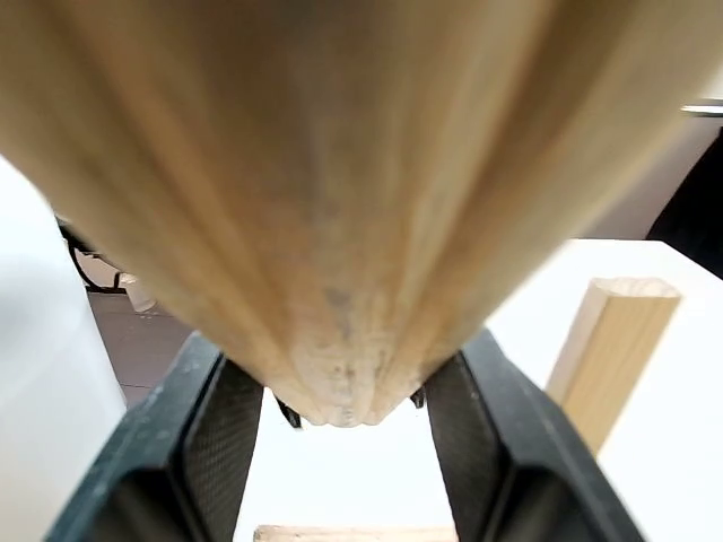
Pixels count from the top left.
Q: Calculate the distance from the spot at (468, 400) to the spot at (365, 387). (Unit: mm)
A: 23 mm.
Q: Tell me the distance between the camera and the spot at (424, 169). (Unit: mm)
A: 48 mm.
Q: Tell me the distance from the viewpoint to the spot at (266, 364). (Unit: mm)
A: 71 mm.
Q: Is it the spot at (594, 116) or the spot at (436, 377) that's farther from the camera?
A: The spot at (436, 377).
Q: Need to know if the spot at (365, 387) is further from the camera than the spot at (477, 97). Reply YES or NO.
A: YES.
